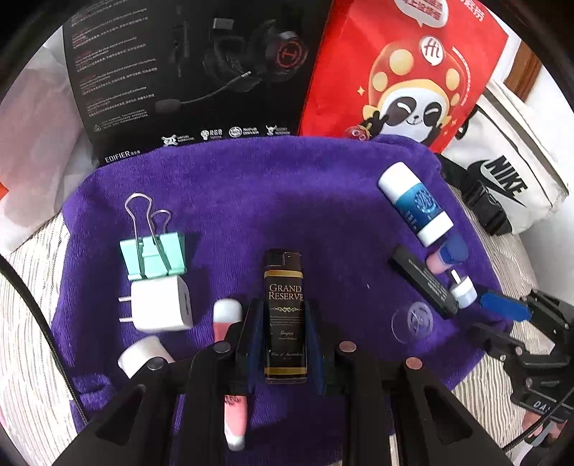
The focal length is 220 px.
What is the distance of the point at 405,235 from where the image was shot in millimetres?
175

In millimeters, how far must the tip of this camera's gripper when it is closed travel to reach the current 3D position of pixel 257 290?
19

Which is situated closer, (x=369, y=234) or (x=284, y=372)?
(x=284, y=372)

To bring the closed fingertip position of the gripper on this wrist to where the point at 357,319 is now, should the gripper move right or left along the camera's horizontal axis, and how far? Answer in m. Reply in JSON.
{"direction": "right", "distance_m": 0.049}

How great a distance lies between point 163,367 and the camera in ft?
0.211

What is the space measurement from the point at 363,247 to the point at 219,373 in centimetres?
13.4

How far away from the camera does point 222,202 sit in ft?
0.519

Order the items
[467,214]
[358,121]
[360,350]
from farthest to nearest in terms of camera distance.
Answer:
[467,214]
[358,121]
[360,350]

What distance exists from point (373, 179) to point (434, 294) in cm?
12.0

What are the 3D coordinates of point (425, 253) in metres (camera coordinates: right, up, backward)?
(0.129, -0.004, -0.170)

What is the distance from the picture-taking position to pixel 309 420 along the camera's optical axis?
100mm

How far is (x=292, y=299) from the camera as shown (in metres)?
0.120

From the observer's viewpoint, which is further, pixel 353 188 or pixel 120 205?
pixel 353 188

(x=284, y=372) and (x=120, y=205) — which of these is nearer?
(x=284, y=372)

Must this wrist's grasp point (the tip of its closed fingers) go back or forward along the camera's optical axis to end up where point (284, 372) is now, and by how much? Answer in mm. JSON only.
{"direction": "back", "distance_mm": 29}

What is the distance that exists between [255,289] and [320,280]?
0.143ft

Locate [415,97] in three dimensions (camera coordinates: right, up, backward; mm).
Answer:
(135, 155, -154)

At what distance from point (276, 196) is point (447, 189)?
0.598 ft

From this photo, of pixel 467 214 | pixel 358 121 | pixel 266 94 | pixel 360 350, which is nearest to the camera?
pixel 360 350

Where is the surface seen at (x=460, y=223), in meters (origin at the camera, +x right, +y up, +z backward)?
(0.179, 0.026, -0.168)

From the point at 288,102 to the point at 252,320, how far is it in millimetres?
182

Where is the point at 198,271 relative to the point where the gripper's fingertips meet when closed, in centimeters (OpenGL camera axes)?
(-5.4, 2.0, -0.2)

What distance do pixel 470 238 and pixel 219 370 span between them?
23.2 centimetres

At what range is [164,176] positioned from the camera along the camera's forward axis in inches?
5.48

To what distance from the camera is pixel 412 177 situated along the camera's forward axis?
0.164 m

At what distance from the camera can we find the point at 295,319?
11.4 cm

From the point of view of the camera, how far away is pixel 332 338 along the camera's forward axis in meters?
0.085
